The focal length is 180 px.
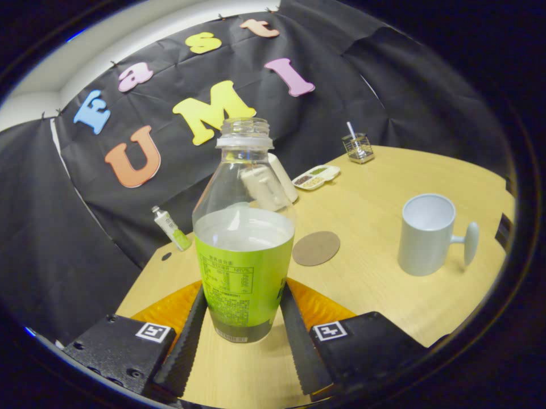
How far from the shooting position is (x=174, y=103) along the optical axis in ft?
2.097

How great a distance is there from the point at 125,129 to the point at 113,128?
0.300 feet

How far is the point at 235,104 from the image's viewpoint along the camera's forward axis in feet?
2.289

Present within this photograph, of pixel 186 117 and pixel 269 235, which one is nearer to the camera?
pixel 269 235

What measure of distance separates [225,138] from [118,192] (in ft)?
3.056

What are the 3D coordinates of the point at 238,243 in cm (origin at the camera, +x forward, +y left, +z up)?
(8.8, 1.7, -2.3)

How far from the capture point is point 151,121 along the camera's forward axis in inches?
24.99

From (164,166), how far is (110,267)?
674 mm

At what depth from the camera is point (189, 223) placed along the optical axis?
2.622ft

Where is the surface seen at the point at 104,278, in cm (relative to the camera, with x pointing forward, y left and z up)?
(54.4, 82.8, -43.9)

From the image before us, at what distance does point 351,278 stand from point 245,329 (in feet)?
0.598

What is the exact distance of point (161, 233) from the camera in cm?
77.7

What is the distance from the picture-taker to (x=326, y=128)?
781 mm

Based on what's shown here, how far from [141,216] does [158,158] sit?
0.342m

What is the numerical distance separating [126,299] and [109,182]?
26.27 inches

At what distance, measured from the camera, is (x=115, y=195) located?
65.9 cm

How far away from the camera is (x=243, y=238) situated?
89 mm

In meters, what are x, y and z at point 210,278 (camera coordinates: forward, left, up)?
(0.097, 0.036, -0.051)

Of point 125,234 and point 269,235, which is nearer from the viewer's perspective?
point 269,235

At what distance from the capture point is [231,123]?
0.091 metres
